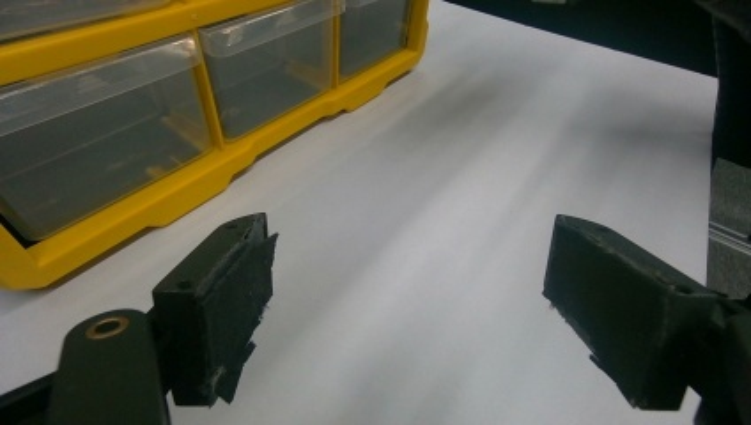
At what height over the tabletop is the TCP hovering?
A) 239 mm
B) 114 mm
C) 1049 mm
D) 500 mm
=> B
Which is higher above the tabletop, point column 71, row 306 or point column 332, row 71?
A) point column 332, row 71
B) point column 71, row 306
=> A
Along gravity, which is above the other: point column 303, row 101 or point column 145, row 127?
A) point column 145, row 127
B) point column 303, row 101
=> A
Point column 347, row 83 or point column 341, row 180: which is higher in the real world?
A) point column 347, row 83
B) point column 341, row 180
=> A
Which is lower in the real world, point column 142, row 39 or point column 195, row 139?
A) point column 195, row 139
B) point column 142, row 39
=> A
